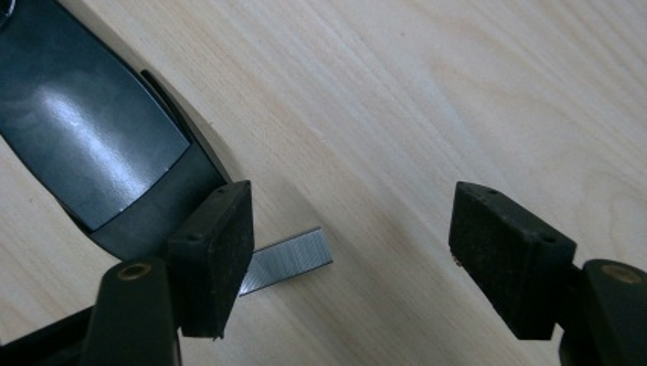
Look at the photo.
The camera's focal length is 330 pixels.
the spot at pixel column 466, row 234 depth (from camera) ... 86mm
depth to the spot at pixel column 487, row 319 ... 124mm
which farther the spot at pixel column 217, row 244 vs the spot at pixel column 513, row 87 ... The spot at pixel column 513, row 87
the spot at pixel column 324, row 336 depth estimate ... 121mm
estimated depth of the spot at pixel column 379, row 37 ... 130mm
